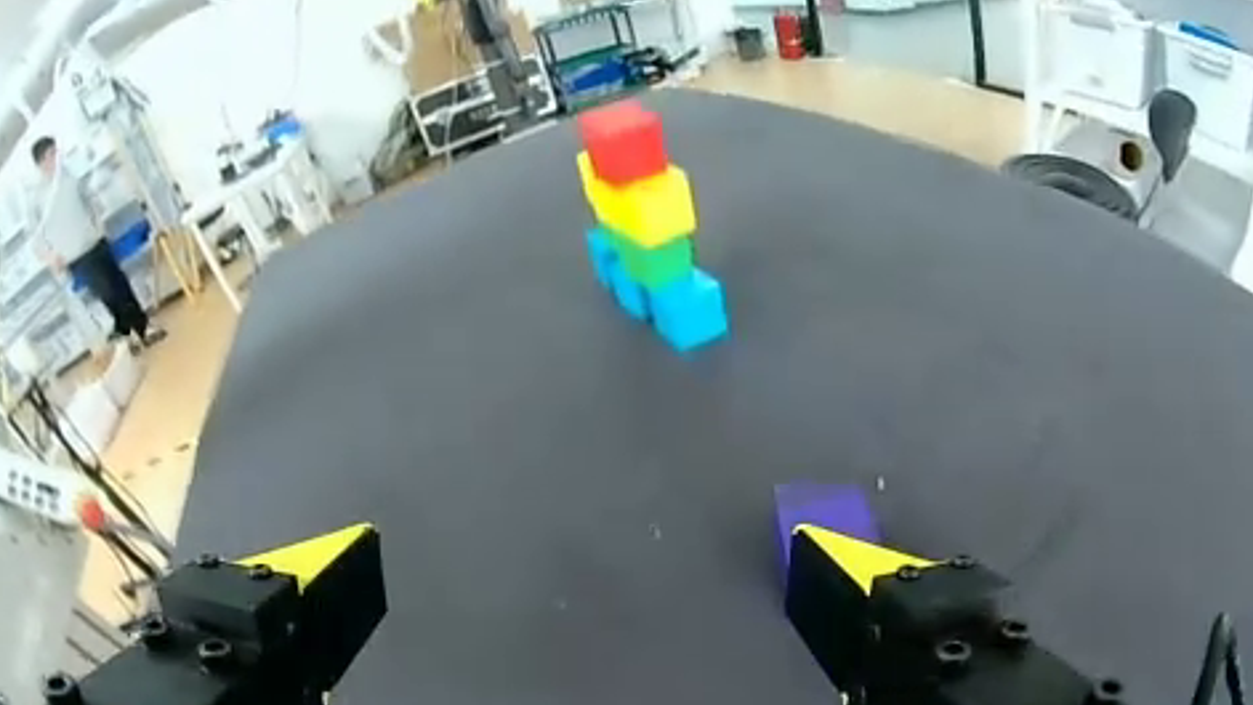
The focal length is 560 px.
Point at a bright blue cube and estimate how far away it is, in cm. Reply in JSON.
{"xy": [690, 317], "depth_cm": 29.4}
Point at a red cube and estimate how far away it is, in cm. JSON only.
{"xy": [621, 131], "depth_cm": 26.2}
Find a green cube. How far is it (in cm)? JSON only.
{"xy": [655, 264], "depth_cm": 28.8}
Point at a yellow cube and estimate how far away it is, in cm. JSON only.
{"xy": [650, 211], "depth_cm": 27.2}
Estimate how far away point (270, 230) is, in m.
3.60
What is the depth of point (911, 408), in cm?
22.5
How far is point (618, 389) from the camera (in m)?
0.29
